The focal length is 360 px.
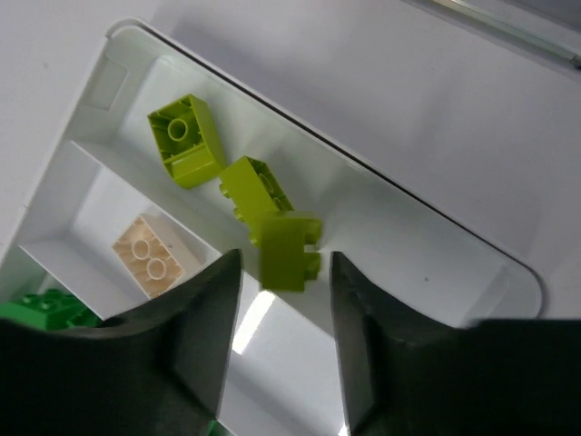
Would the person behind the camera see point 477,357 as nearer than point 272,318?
Yes

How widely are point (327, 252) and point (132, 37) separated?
17.3 cm

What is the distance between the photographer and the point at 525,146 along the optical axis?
187 millimetres

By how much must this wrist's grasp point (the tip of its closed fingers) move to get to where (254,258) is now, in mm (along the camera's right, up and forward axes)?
(-20, -7, 62)

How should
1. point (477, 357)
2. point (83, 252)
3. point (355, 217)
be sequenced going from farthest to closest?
point (83, 252)
point (355, 217)
point (477, 357)

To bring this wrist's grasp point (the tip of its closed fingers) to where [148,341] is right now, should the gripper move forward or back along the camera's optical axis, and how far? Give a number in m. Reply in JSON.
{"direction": "back", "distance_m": 0.086}

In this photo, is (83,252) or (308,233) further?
(83,252)

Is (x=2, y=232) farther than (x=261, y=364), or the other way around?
(x=2, y=232)

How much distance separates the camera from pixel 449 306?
0.20m

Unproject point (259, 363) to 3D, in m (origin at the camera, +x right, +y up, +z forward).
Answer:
(-0.025, -0.094, 0.226)

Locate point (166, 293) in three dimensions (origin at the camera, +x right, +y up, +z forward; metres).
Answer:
(-0.036, -0.022, 0.099)

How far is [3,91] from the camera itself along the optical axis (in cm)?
27.9

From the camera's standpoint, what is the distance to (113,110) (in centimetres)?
23.3

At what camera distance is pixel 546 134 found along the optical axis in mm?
184

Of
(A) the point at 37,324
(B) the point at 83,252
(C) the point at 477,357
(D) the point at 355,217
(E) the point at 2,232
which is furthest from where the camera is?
(E) the point at 2,232

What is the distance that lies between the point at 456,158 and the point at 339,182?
0.07 metres

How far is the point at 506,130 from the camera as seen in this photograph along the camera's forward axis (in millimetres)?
189

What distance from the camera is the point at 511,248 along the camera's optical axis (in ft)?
0.62

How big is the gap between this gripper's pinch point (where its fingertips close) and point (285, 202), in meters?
0.07

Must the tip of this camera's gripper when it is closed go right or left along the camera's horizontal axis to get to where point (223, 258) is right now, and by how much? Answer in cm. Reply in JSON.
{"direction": "left", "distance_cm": 2.2}

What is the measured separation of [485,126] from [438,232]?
0.205 ft

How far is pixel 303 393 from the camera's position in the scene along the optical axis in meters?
0.22

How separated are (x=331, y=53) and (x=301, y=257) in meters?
0.12

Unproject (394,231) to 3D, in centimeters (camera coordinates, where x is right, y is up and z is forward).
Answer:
(5.5, -0.9, 20.2)

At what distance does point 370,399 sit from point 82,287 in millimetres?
223

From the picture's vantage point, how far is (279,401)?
8.78 inches

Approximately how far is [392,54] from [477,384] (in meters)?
0.20
